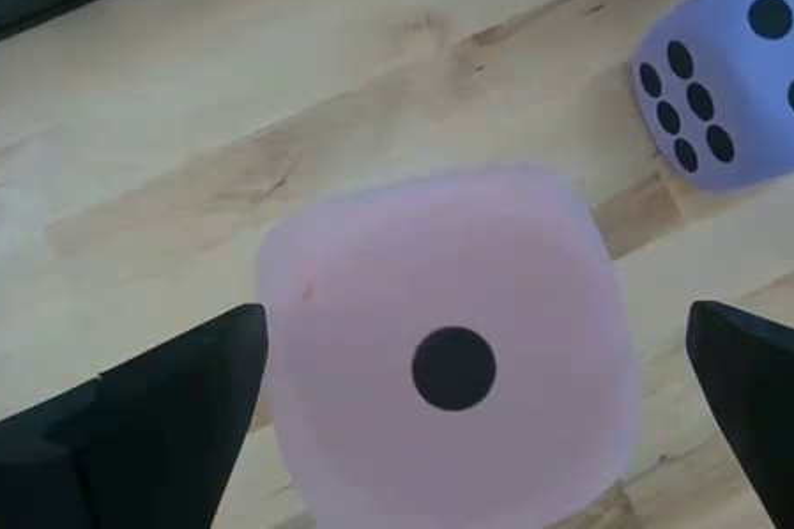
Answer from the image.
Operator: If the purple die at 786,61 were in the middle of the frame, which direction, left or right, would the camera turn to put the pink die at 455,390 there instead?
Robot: left
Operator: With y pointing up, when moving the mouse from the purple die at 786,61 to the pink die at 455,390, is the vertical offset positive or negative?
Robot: negative
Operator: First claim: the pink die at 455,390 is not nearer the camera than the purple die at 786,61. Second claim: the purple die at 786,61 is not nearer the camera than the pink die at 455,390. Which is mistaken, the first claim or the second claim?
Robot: the first claim
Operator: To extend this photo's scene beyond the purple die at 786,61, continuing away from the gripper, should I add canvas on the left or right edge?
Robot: right
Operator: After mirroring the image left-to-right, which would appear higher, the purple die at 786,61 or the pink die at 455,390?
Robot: the purple die
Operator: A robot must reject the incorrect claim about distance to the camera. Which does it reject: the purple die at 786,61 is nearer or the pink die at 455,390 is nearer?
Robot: the purple die is nearer
